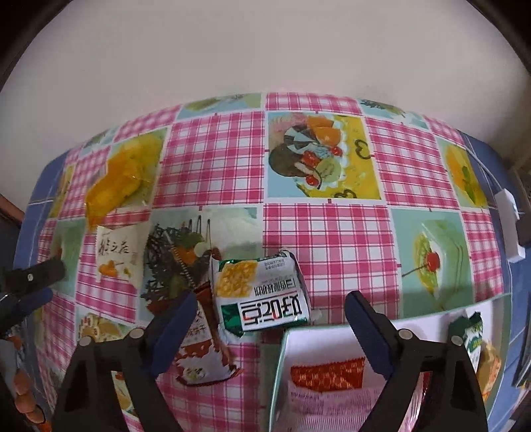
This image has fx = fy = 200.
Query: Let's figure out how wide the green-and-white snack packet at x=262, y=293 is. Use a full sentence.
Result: The real-world width of the green-and-white snack packet at x=262, y=293 is close to 6.5 centimeters.
